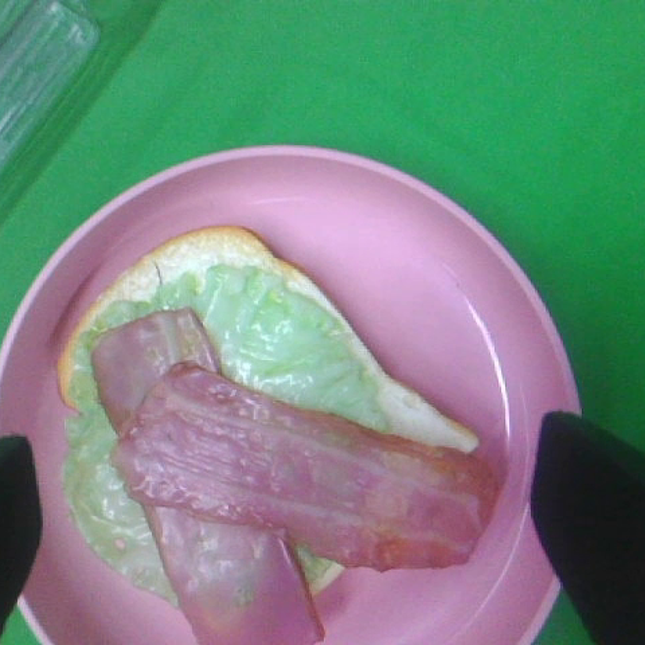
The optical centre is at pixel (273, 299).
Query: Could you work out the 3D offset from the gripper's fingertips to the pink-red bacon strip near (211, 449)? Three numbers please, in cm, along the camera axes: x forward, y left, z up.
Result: (11.0, 2.1, -2.0)
